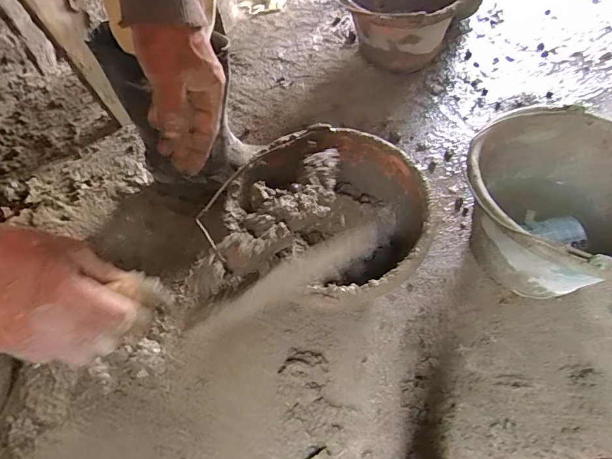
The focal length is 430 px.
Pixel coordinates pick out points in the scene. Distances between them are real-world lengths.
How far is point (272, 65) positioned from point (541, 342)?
700 mm

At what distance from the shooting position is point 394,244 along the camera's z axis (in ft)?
1.93

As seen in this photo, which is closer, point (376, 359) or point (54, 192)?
point (376, 359)

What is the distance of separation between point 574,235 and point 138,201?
2.138ft

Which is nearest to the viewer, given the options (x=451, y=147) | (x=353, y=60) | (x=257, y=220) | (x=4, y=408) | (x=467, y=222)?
(x=257, y=220)

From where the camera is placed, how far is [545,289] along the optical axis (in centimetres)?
55.2

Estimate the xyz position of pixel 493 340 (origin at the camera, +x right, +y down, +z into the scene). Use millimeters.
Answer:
(252, 149, 569)

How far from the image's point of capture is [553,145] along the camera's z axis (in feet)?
2.03

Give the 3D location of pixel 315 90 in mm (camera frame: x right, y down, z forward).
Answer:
(20, -274, 848)

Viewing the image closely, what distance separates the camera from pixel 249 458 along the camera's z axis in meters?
0.51

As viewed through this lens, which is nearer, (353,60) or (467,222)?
(467,222)

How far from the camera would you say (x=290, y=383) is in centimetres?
53.8

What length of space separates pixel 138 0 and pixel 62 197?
0.49m

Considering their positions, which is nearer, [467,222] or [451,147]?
[467,222]

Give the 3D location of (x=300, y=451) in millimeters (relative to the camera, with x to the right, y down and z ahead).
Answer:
(-6, 260, 506)

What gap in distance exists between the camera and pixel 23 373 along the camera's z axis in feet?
1.84

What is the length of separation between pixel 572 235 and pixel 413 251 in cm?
28.3

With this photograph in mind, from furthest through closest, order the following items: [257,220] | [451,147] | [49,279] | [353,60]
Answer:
[353,60]
[451,147]
[257,220]
[49,279]

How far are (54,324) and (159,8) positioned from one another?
0.24m

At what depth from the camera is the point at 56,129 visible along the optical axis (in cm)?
79.0

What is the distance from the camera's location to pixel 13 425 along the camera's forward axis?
1.735ft

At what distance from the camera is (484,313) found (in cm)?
58.5

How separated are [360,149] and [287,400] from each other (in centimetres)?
33.1
